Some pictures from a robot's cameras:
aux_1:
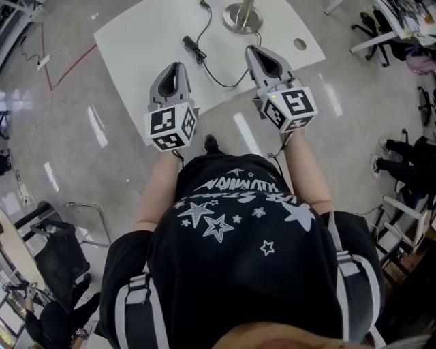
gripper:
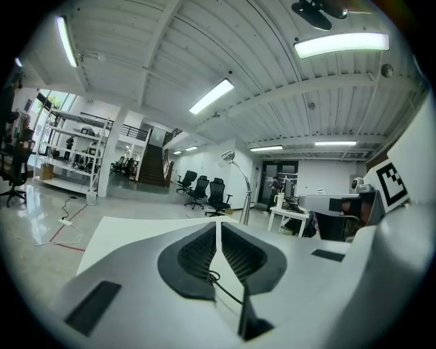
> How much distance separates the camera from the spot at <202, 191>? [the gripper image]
3.48 m.
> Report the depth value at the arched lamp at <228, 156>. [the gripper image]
0.47 m.
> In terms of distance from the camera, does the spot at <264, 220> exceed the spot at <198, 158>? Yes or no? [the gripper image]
No.
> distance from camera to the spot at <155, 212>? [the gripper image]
2.20 m.
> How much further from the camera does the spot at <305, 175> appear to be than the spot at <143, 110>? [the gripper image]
1.30 m.
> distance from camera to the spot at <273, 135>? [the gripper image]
3.01 m.
